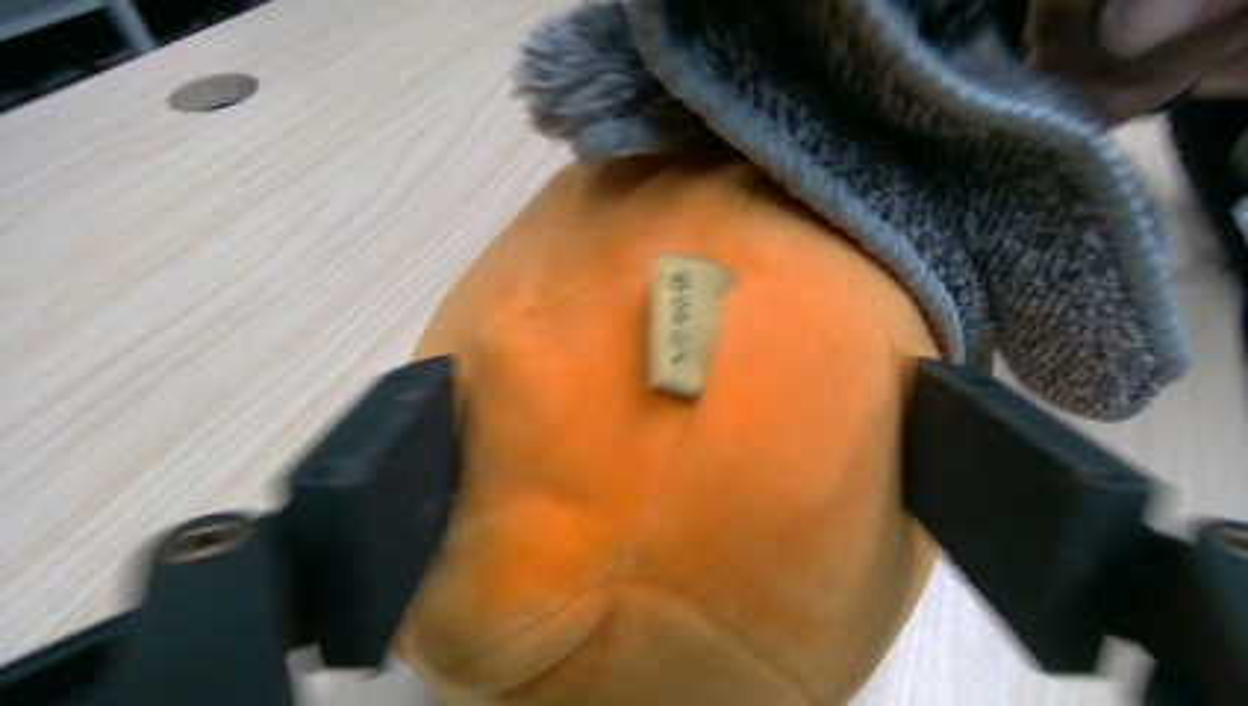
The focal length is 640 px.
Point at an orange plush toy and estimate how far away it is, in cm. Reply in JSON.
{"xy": [687, 327], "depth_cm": 8.2}
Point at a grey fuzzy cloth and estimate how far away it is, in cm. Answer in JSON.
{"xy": [872, 95], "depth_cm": 9.8}
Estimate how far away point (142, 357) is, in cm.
23.8
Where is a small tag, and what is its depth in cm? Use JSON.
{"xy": [690, 280], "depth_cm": 8.5}
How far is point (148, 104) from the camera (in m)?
0.37
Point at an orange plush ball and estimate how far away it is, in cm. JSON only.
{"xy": [681, 563], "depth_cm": 7.7}
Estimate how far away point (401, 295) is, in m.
0.26
